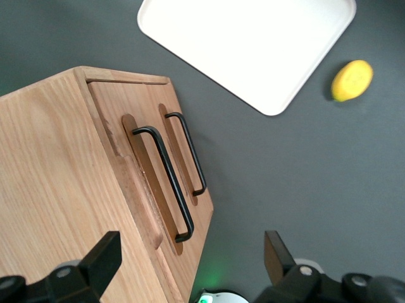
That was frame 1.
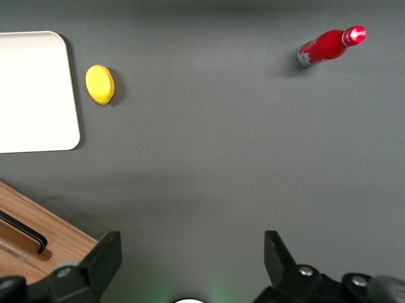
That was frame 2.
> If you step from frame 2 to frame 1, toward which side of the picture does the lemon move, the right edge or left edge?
right edge
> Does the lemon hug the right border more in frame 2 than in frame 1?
no
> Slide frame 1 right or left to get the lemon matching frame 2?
left
